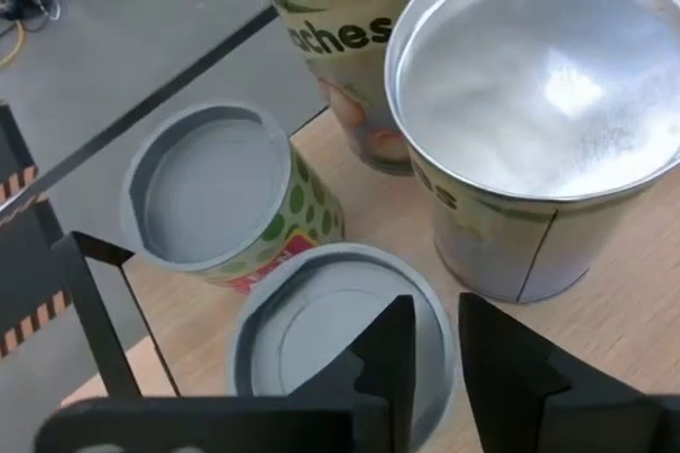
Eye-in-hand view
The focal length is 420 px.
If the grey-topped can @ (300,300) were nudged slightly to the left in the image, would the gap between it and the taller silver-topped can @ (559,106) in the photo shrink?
no
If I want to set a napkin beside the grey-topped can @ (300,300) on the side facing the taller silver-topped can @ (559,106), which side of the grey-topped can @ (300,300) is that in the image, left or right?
right
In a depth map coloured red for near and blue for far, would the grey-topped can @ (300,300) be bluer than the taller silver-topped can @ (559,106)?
yes
